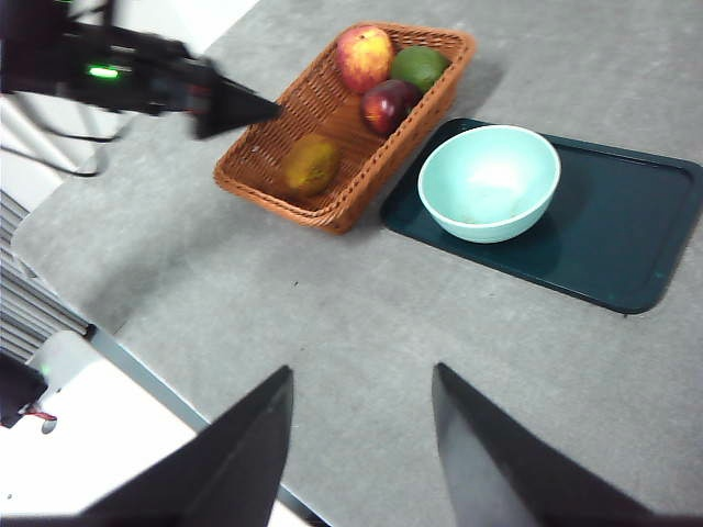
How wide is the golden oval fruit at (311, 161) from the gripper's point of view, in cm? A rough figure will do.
Looks like 7 cm.
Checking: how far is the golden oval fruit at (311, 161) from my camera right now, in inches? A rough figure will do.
21 in, roughly.
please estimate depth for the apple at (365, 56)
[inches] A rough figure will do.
Somewhere near 23 in.
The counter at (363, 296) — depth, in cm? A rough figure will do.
Somewhere near 47 cm.
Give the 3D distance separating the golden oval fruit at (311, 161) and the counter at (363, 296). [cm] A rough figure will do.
Estimated: 16 cm.
